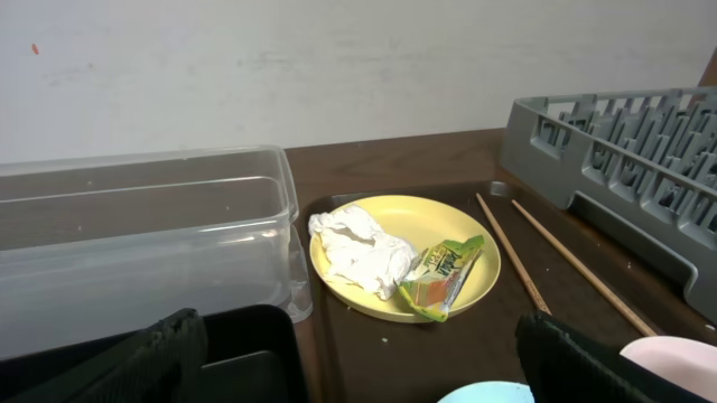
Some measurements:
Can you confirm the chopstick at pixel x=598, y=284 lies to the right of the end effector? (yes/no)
Yes.
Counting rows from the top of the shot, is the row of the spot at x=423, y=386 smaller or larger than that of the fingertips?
Larger.
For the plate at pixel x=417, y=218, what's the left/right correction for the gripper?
Right: 6.5 centimetres.
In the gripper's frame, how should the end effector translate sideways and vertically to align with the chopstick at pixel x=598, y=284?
Right: 22.4 centimetres / down: 14.7 centimetres.
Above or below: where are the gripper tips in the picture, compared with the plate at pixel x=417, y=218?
Below.
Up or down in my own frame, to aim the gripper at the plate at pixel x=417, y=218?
Down.
